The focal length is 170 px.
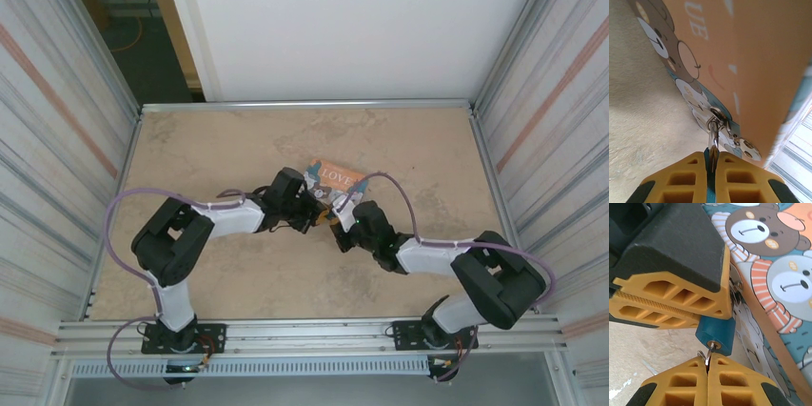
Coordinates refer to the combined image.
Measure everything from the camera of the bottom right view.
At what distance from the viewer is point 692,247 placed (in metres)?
0.06

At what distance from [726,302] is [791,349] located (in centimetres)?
3.5

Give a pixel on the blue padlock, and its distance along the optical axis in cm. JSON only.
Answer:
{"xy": [716, 332], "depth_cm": 9.0}

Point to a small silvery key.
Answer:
(708, 351)

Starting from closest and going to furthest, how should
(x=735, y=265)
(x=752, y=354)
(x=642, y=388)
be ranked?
(x=642, y=388), (x=735, y=265), (x=752, y=354)

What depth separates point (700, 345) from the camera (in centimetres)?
14.8

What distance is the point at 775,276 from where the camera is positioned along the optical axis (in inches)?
3.43

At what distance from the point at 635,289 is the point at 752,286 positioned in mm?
54

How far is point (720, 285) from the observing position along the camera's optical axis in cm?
6.7

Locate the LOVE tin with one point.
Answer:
(793, 287)

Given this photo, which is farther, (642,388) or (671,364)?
(671,364)

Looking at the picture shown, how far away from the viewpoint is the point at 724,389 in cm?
6.0

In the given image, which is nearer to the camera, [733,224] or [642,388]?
[642,388]

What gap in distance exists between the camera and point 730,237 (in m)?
0.10

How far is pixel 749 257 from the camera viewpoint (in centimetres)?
9.2

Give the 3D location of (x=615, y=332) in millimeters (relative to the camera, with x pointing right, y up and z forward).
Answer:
(-87, -25, 151)

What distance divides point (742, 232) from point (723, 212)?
22 mm

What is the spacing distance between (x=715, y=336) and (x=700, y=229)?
0.05 m

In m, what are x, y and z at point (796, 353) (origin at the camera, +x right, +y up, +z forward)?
(0.036, -0.021, 0.071)

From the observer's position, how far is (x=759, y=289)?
3.29 inches
